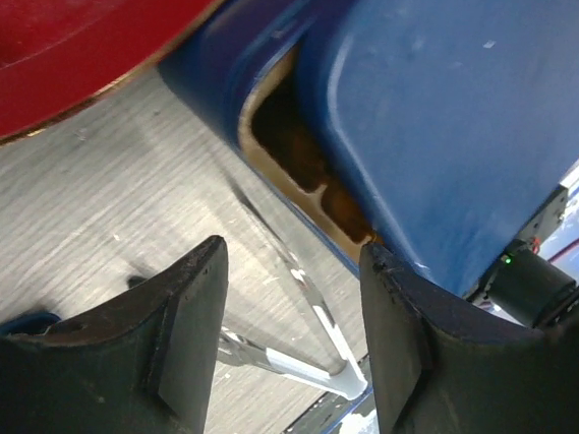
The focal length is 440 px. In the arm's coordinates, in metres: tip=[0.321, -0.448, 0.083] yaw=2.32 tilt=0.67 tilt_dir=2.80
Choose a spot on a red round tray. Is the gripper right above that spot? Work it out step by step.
Red round tray: pixel (12, 29)
Spot straight below the gripper: (214, 172)
Offset right in the picture ≈ -0.056 m
Offset up in the picture ≈ 0.069 m
Picture right, in the arm's axes = (cos(yaw), sin(yaw)) = (cos(2.32), sin(2.32)) = (-0.681, 0.732)
Picture up, in the arm's axes = (-sin(yaw), cos(yaw)) = (-0.732, -0.681)
Move = offset right × picture right + offset up × picture up = -0.056 × (-0.681, 0.732) + 0.069 × (-0.732, -0.681) = (-0.012, -0.088) m
Goal = tip + move = (0.321, -0.448) + (-0.012, -0.088) = (0.309, -0.536) m
Length of the move = √((-0.012)² + (-0.088)²) = 0.089 m
Lined up (within 0.02 m)? 0.089 ≥ 0.02, so no
